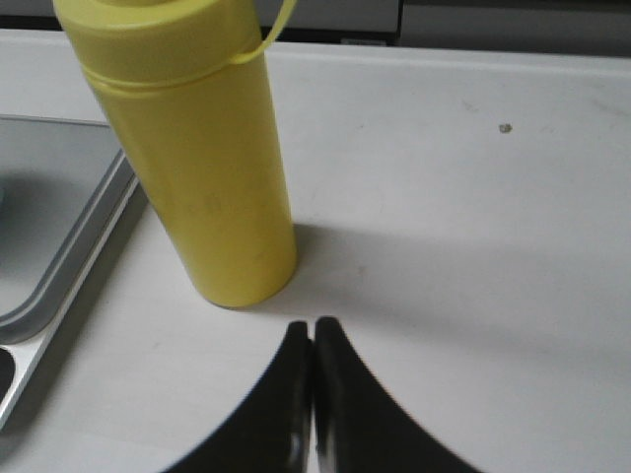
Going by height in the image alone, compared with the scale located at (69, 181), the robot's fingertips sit lower.
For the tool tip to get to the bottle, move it 0.046 meters to the left, 0.063 meters up and 0.057 meters forward.
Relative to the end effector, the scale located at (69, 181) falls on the left.
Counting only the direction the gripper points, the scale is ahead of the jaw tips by 0.174 meters.
